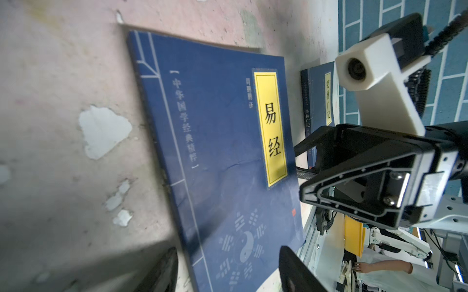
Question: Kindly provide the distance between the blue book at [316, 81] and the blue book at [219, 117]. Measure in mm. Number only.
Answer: 241

